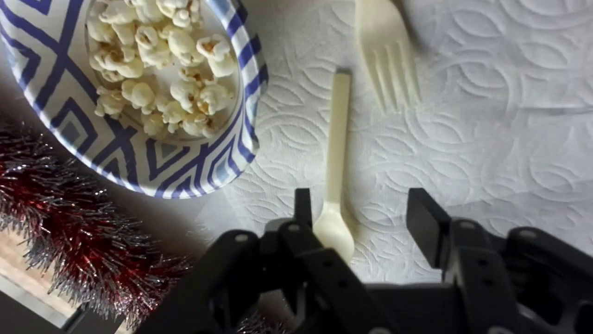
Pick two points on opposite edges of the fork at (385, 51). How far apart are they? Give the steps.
True span ≈ 2.4 cm
Edge pixels: (363, 59), (410, 44)
Span in the image = sqrt((410 - 363)^2 + (59 - 44)^2) = 49 px
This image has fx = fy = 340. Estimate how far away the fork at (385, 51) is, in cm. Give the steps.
Distance from the camera = focal length * true span / span in the image = 340 * 2.4 / 49 = 16.7 cm
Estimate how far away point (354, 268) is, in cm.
26.8
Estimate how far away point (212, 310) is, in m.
0.09
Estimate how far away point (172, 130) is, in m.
0.22
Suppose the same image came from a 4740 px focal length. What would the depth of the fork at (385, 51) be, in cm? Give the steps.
Distance from the camera = focal length * true span / span in the image = 4740 * 2.4 / 49 = 232.2 cm
